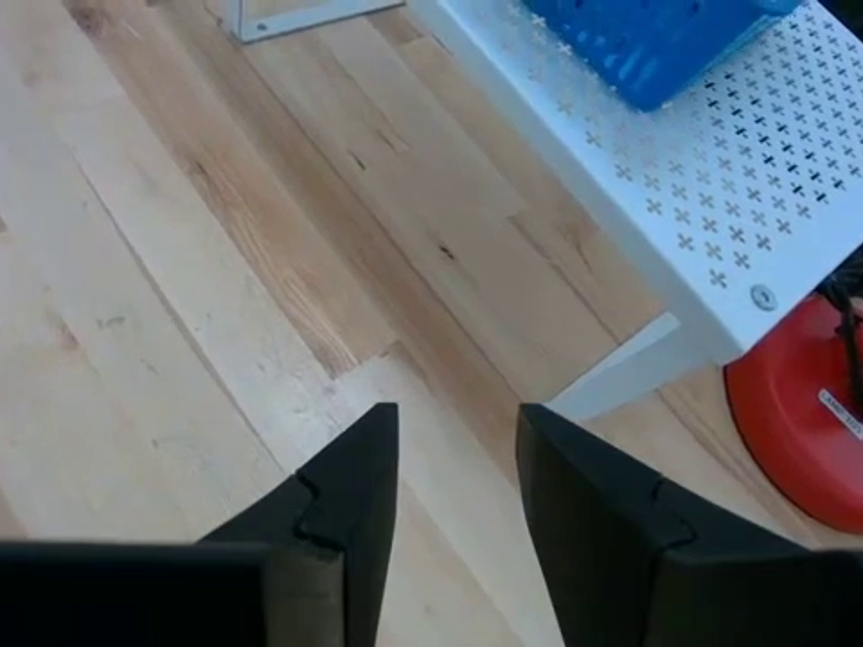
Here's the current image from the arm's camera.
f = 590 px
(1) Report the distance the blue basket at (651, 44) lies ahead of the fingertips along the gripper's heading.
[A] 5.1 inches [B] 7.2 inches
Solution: A
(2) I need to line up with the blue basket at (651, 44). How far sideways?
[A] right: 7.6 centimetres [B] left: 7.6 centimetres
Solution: A
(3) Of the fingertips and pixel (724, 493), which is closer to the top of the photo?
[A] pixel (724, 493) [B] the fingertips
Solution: B
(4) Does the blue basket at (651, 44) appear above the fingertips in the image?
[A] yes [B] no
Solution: A
